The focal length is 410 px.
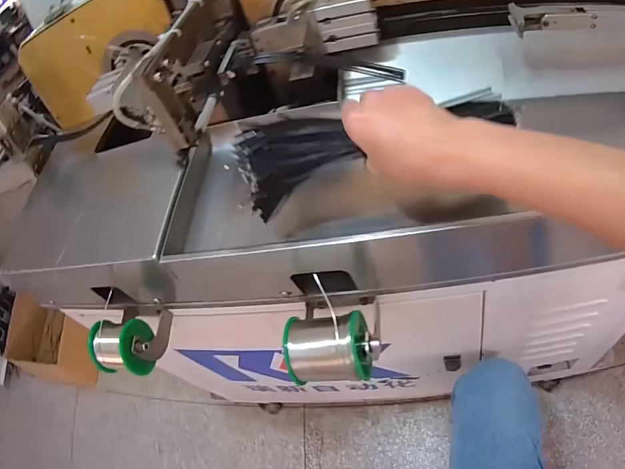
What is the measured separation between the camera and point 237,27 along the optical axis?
1.602ft

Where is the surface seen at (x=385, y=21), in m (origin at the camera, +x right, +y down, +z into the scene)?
(0.083, -0.280, 0.483)

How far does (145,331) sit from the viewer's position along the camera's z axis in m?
0.495

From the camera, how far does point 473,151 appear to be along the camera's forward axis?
24.4 centimetres

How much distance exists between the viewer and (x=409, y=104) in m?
0.281

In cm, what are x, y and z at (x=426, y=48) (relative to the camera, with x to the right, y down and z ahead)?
(13.0, -22.6, 44.8)

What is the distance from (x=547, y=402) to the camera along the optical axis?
0.920 m

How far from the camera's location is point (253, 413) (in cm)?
117.6

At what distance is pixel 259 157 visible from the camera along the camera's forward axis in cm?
36.0

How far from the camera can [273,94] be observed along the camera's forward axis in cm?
57.5

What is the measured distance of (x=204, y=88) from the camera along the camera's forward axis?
45.7 cm
